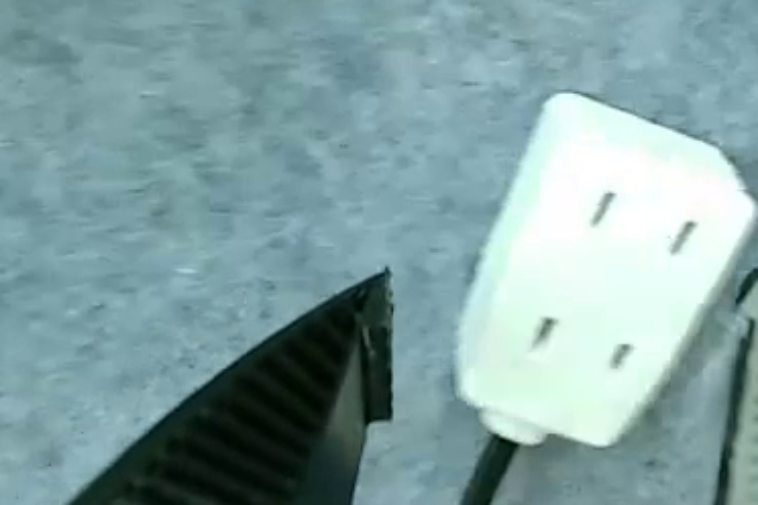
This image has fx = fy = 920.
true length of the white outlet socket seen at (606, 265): 56 mm
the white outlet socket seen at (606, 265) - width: 33 mm
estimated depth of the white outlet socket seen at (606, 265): 129 mm
